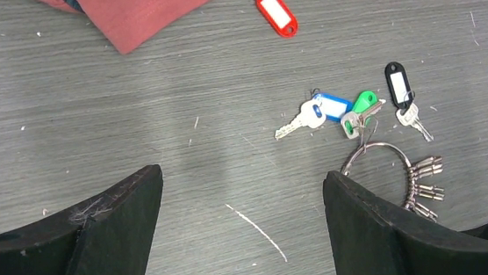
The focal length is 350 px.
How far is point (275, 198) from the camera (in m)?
0.31
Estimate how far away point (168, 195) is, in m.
0.29
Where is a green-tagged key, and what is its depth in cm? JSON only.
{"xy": [366, 100], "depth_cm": 33.4}
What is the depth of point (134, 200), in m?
0.11
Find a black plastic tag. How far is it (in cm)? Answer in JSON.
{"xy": [396, 74], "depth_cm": 34.4}
